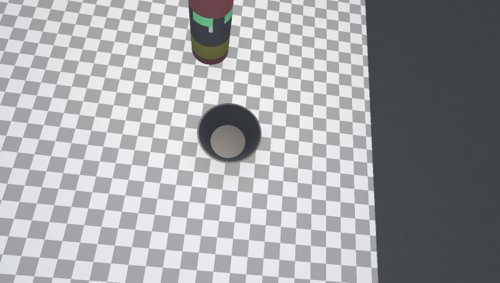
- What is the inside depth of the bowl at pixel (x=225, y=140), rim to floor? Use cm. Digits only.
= 3.5
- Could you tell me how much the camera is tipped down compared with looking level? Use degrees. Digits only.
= 70
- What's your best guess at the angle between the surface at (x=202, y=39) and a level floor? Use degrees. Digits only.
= 90
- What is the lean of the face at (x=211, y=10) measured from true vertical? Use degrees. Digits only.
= 2
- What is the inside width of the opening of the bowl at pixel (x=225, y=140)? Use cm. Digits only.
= 8.1
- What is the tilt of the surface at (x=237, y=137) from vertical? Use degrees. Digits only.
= 90
